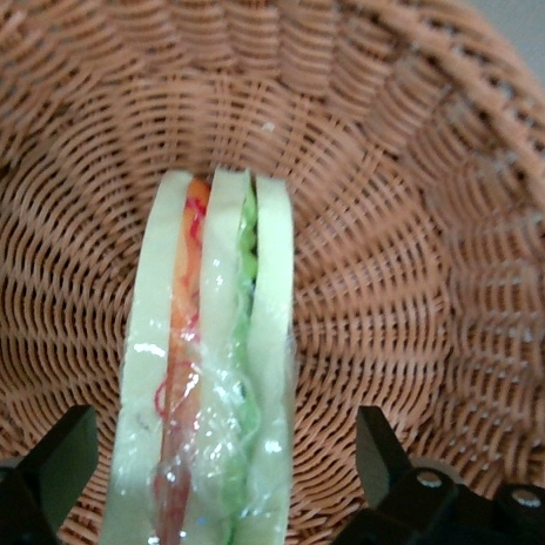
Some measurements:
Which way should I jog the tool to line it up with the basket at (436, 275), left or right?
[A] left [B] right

B

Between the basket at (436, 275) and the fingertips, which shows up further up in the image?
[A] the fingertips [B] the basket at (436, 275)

B

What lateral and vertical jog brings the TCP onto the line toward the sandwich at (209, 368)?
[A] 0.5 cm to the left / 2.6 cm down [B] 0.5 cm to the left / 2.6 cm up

B

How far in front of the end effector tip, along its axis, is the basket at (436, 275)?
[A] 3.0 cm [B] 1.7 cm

A

